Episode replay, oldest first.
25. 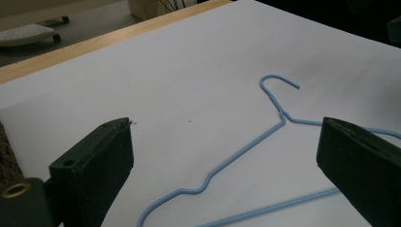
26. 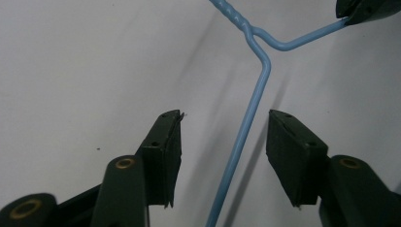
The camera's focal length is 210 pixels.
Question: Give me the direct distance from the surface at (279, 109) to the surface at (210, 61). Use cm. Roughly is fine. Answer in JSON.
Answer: {"answer_cm": 6}

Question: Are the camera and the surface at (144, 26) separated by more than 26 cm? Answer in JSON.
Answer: {"answer": false}

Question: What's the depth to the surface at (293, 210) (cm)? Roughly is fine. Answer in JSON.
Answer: {"answer_cm": 12}

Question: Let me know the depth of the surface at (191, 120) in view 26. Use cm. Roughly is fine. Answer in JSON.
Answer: {"answer_cm": 15}

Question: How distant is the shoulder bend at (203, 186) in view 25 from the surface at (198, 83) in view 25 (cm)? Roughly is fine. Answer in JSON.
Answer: {"answer_cm": 17}

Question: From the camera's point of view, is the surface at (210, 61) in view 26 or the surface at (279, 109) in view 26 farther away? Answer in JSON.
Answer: {"answer": "surface at (210, 61) in view 26"}

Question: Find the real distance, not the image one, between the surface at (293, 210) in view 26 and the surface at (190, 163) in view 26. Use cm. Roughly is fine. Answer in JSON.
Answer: {"answer_cm": 7}

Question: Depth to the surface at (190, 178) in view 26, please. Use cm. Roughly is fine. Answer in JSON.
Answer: {"answer_cm": 13}

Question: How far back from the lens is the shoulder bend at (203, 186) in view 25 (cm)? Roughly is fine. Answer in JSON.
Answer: {"answer_cm": 22}

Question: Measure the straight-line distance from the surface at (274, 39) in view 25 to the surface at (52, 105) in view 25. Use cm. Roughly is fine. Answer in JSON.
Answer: {"answer_cm": 42}

